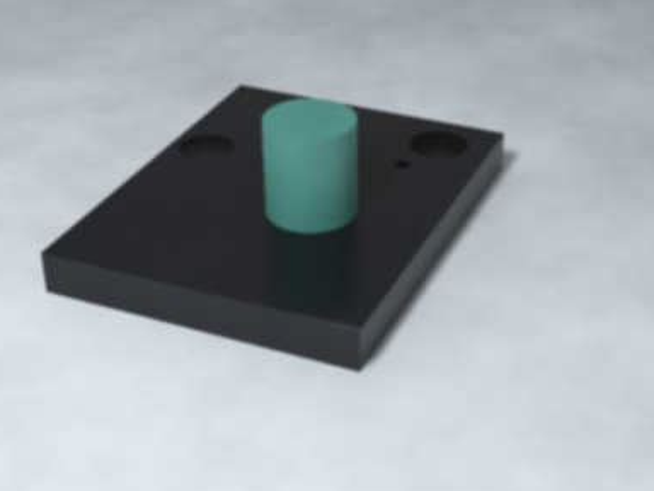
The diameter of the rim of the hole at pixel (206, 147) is 0.026 meters.
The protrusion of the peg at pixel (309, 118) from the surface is 0.043 meters.
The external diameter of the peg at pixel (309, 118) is 0.039 meters.
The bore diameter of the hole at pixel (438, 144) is 0.028 meters.
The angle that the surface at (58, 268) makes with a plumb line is 0 deg.
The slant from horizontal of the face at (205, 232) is 0 deg.
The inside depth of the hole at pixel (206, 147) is 0.004 meters.
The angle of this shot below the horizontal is 32 deg.
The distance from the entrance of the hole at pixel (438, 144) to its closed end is 0.006 meters.
